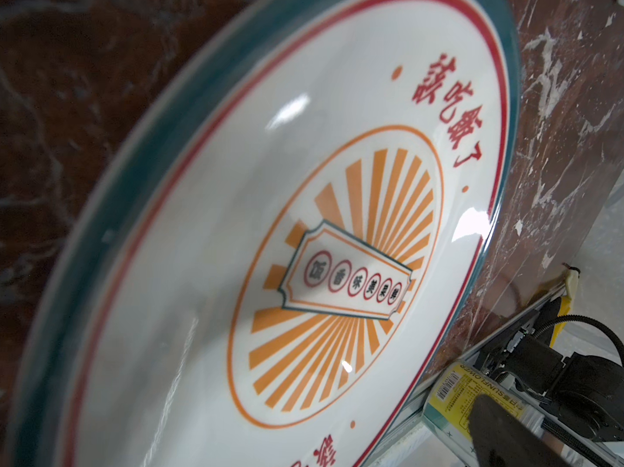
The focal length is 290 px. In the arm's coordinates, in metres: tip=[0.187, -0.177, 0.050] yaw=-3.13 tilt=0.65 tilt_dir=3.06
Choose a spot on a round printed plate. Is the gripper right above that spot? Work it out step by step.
Round printed plate: at (256, 292)
Going straight down, the gripper lands at: (275, 348)
Error right in the picture ≈ -0.005 m
Error up in the picture ≈ 0.028 m
Picture right, in the arm's axes = (cos(yaw), sin(yaw)) = (cos(-3.13), sin(-3.13)) = (-1.000, -0.012)
Picture up, in the arm's axes = (-sin(yaw), cos(yaw)) = (0.012, -1.000)
Move = error right · picture right + error up · picture up = -0.005 · (-1.000, -0.012) + 0.028 · (0.012, -1.000) = (0.005, -0.028) m
Target = tip + move = (0.187, -0.177) + (0.005, -0.028) = (0.192, -0.205) m
Distance to move = √(0.005² + (-0.028)²) = 0.028 m
Lined up (within 0.02 m)? 0.028 ≥ 0.02, so no
